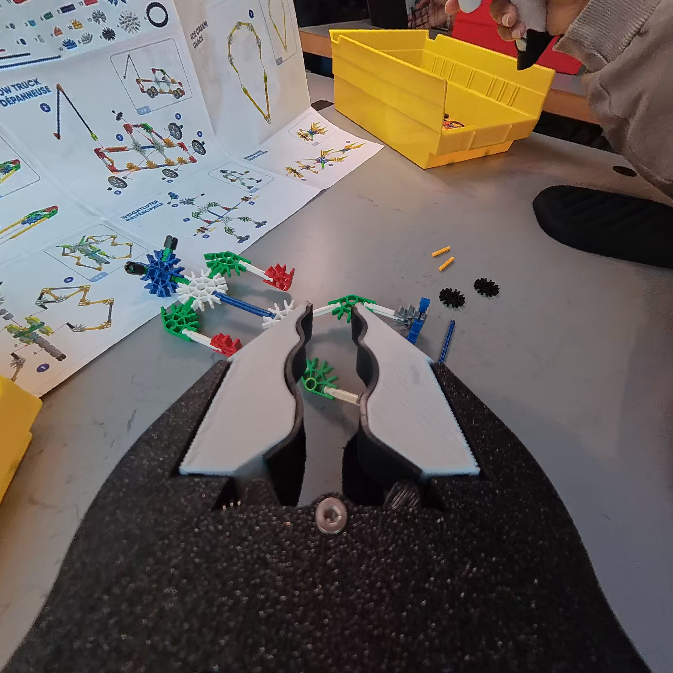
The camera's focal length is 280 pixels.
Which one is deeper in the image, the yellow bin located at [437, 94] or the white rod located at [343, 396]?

yellow bin

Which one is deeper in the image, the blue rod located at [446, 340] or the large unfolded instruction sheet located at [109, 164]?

large unfolded instruction sheet

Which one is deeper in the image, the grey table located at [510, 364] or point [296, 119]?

point [296, 119]

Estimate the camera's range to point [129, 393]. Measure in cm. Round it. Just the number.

19

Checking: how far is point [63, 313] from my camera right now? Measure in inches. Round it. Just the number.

9

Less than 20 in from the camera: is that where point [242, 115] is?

yes

